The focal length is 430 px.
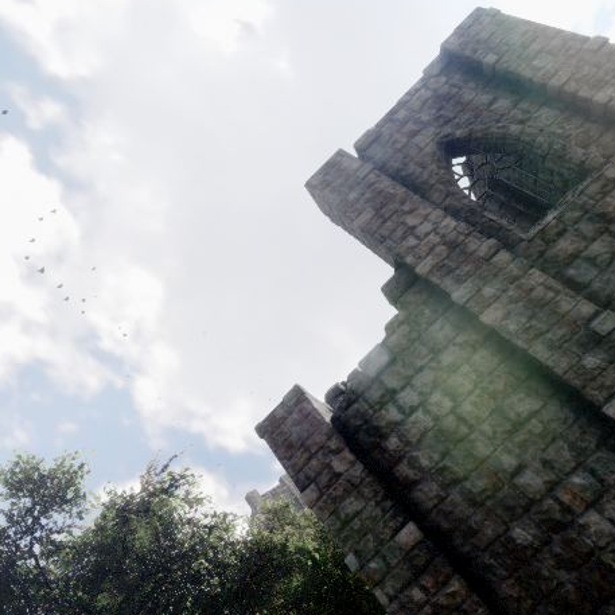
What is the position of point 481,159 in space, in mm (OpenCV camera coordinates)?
(5547, -4683, 14301)

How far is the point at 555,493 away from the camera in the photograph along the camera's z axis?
22.4ft

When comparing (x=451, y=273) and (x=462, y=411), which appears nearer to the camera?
(x=462, y=411)

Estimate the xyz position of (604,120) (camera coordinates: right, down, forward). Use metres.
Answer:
(5.88, -3.66, 8.98)

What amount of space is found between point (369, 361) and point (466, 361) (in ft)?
6.06

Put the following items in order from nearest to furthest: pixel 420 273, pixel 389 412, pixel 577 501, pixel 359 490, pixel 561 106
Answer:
1. pixel 577 501
2. pixel 359 490
3. pixel 389 412
4. pixel 420 273
5. pixel 561 106

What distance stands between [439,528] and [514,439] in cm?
199

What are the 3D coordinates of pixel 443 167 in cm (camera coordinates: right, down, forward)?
(309, -315, 1015)

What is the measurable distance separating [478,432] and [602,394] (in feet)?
6.38

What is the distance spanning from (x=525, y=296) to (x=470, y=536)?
422cm

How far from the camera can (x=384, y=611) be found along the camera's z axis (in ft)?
63.5

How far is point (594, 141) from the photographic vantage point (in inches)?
350

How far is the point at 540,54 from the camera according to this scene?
9844 mm

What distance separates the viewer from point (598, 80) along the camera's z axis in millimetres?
9033

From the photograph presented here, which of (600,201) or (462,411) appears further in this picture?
(600,201)

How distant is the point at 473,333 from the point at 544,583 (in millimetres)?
4148

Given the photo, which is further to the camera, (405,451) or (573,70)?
(573,70)

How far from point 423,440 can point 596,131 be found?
7.00 metres

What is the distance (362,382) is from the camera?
8.81 meters

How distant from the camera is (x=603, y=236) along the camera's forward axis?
8073 millimetres

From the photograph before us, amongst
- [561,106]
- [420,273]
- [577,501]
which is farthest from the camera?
[561,106]

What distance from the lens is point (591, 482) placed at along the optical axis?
6.71 meters

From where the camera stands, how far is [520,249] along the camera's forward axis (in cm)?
857
